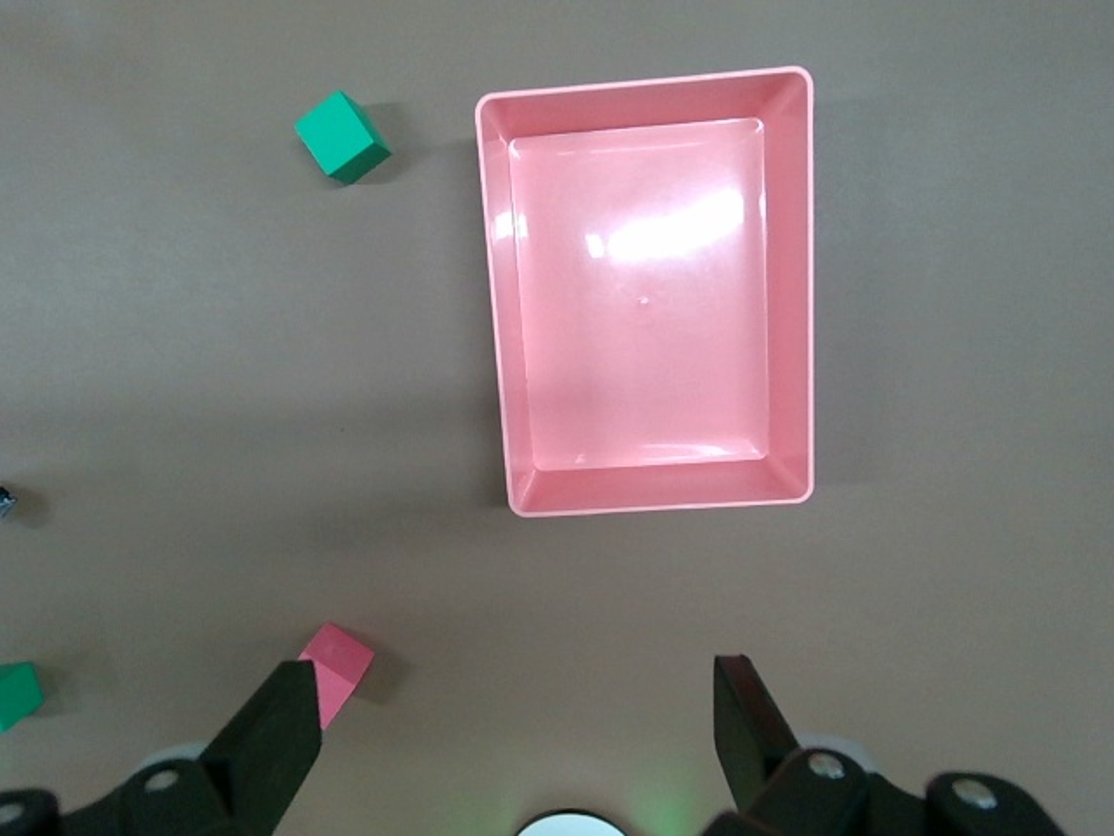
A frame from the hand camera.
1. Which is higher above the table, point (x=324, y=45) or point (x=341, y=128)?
point (x=341, y=128)
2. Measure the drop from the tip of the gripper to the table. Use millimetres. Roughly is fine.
~466 millimeters
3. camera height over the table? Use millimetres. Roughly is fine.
~612 millimeters
